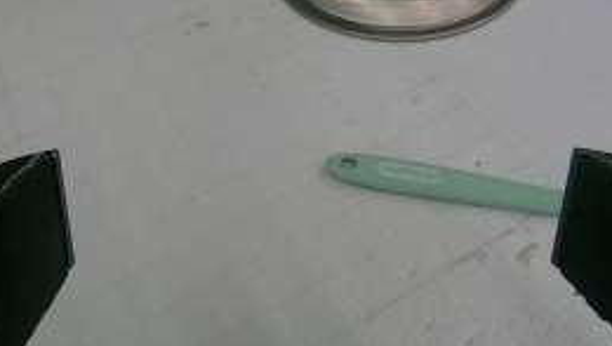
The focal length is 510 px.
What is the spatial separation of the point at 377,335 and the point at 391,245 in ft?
0.115

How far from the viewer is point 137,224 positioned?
211mm

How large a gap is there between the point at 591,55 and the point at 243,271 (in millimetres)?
197

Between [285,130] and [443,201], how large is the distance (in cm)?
7.6

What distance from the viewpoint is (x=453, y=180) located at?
21.1cm

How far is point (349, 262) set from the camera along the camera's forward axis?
200mm

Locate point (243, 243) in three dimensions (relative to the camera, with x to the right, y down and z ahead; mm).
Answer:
(-25, 28, 206)

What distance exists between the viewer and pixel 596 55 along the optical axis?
0.847 ft

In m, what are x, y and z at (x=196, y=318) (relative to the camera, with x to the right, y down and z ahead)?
(-0.041, 0.054, 0.188)

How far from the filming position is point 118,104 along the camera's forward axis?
251mm

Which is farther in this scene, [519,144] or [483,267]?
[519,144]

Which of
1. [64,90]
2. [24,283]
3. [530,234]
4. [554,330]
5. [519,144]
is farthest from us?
[64,90]

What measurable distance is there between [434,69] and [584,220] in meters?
0.177

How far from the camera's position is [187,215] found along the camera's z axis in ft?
0.700

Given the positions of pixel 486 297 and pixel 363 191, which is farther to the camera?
pixel 363 191

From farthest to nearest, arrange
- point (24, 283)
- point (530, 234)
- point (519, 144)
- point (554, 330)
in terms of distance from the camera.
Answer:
point (519, 144) → point (530, 234) → point (554, 330) → point (24, 283)

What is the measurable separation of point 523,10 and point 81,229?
24.7 cm

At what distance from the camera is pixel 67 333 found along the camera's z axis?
0.186 meters

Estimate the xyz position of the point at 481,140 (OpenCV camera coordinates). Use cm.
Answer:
(7.6, -1.5, 23.1)

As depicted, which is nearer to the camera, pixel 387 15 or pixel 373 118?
pixel 373 118

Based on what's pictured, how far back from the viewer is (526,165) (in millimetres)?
223

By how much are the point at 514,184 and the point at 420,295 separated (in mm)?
59

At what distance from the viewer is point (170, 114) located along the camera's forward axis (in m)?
0.246
